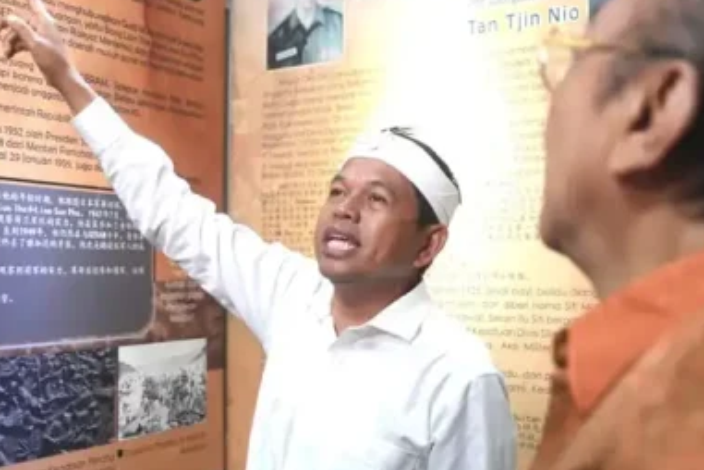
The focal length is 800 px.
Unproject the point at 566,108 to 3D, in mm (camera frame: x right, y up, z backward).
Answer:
(187, 111, -720)

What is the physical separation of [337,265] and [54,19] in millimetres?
816

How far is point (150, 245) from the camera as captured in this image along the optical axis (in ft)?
6.35

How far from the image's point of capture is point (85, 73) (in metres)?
1.75

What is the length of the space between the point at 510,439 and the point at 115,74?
1.17 meters

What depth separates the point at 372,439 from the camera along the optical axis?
1.43 meters

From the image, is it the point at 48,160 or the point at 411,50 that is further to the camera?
the point at 411,50

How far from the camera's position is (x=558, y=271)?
1810 mm

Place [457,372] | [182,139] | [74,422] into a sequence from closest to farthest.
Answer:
[457,372] → [74,422] → [182,139]

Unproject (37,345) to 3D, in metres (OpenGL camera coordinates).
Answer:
(-0.66, -0.23, -1.64)

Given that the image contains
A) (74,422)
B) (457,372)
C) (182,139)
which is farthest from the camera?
(182,139)

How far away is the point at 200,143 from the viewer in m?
2.11

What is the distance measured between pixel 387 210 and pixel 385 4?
67 cm

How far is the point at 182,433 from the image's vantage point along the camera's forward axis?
203 centimetres

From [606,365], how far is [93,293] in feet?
4.61

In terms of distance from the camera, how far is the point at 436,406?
1.43 metres

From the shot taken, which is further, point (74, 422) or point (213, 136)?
point (213, 136)

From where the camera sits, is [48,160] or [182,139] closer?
[48,160]

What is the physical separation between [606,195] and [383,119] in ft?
4.38

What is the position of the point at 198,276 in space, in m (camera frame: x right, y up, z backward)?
(-0.33, -0.09, -1.69)

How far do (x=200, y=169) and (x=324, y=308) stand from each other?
24.9 inches

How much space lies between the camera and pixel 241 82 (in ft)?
7.19

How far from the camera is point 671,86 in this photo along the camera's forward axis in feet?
2.07
